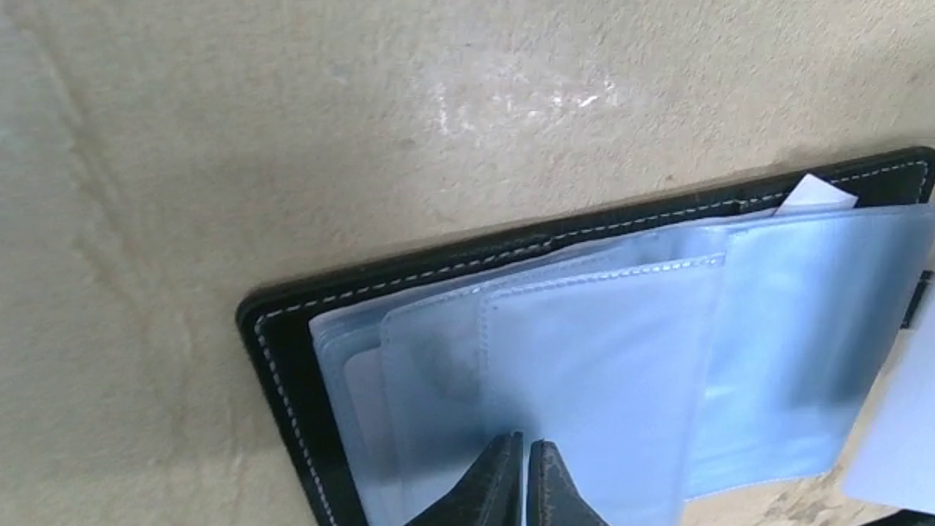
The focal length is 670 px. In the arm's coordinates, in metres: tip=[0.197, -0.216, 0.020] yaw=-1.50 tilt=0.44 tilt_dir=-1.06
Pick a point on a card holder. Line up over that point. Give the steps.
Card holder: pixel (889, 178)
Going straight down, the gripper lands at: (504, 409)
Gap right in the image ≈ 0.095 m
Gap up in the image ≈ 0.047 m
Image right, in the arm's axes = (cos(yaw), sin(yaw)) = (cos(-1.50), sin(-1.50)) = (0.071, -0.997)
Image up, in the arm's axes = (-sin(yaw), cos(yaw)) = (0.997, 0.071)
Move = gap right * image right + gap up * image up = 0.095 * (0.071, -0.997) + 0.047 * (0.997, 0.071) = (0.054, -0.091) m
New position = tip + move = (0.197, -0.216) + (0.054, -0.091) = (0.251, -0.307) m
Length of the move = sqrt(0.054^2 + (-0.091)^2) = 0.106 m
Lined up before moving (within 0.02 m)? 0.106 >= 0.02, so no
